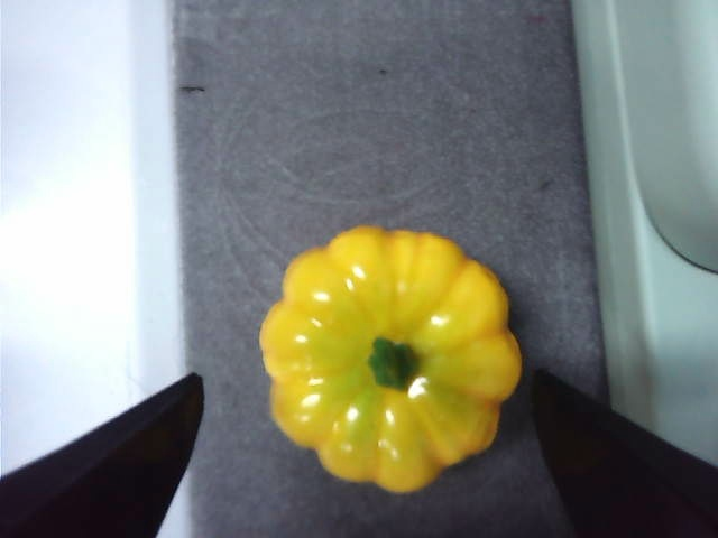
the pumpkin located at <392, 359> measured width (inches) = 3
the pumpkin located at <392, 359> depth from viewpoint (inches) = 5
